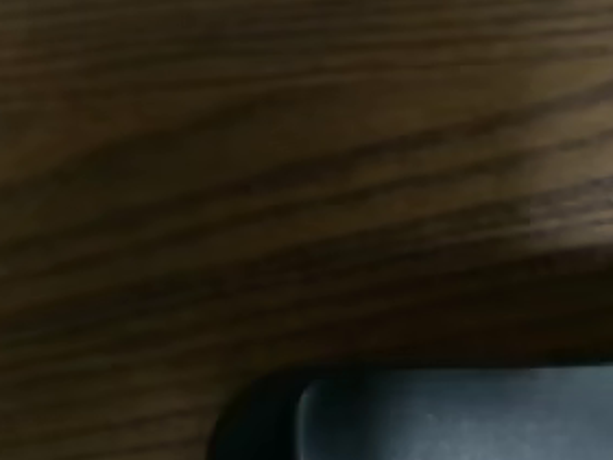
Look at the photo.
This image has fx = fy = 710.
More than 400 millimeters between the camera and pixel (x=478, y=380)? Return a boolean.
false

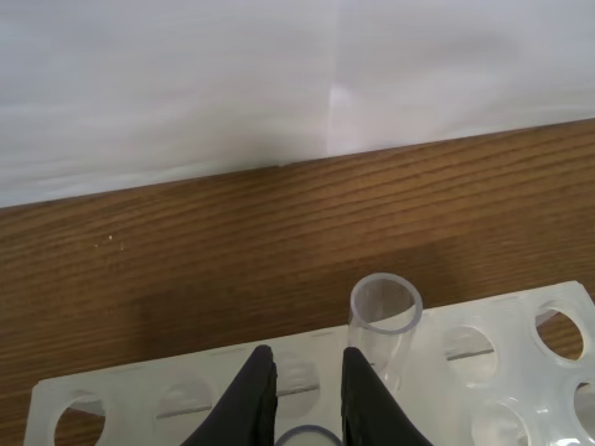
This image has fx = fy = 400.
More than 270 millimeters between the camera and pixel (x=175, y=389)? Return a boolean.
false

